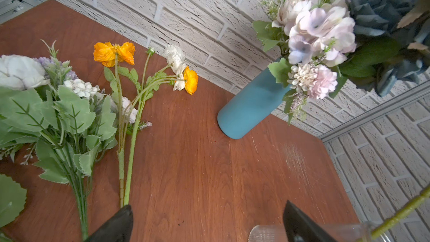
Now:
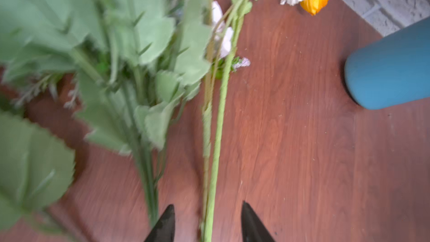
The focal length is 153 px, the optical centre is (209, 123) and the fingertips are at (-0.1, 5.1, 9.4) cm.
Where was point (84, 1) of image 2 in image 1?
[50, 112]
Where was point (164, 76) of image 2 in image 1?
[90, 136]
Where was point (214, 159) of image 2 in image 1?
[127, 180]
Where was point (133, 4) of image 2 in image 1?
[74, 108]
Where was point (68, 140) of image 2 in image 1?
[21, 184]
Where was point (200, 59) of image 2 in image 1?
[111, 127]
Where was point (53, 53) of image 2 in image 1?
[27, 134]
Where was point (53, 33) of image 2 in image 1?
[31, 126]
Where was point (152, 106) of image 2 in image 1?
[83, 153]
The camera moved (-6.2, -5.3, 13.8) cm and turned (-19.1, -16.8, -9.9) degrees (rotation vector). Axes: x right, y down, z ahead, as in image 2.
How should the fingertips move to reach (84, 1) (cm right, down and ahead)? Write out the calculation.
In image 1: (50, 112)
Lens distortion: small, but non-square pixels can throw off triangulation
Depth by eye ≈ 7.9 cm
Right of the camera ≈ -6.5 cm
Down from the camera ≈ -6.0 cm
From the fingertips = (right, down, depth) - fingertips = (-6.5, -6.0, 7.9) - (-0.1, 5.1, 9.4) = (-6.4, -11.1, -1.5) cm
Between the fingers? no
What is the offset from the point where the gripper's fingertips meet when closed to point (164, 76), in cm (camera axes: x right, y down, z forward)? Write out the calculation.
In image 1: (90, 136)
Lens distortion: small
Without the rotation = (90, 136) rotated by (19.1, 16.8, 9.9) degrees = (150, 71)
Parallax in x = 150 - 164 = -14 px
Pixels from centre = 150 - 209 = -59 px
Depth = (focal length × move right - pixels from centre × move ahead) / parallax = (153 × (-6.2) - (-59) × 13.8) / (-14) = (-948.6 - (-814.2)) / (-14) = -134.4 / (-14) = 9.6 cm
Right of the camera ≈ -2.8 cm
Down from the camera ≈ -2.8 cm
From the fingertips = (right, down, depth) - fingertips = (-2.8, -2.8, 9.6) - (-0.1, 5.1, 9.4) = (-2.7, -7.9, 0.2) cm
Between the fingers? no
